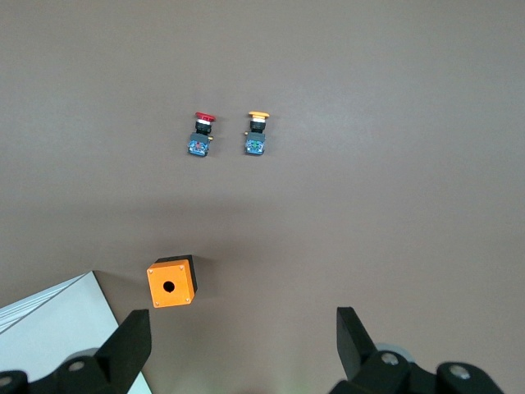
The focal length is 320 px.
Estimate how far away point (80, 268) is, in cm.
65.3
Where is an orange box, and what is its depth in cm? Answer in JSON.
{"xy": [172, 279], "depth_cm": 59.2}
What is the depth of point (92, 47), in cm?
59.3
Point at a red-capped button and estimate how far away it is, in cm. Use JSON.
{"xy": [201, 115], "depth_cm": 58.4}
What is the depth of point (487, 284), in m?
0.655
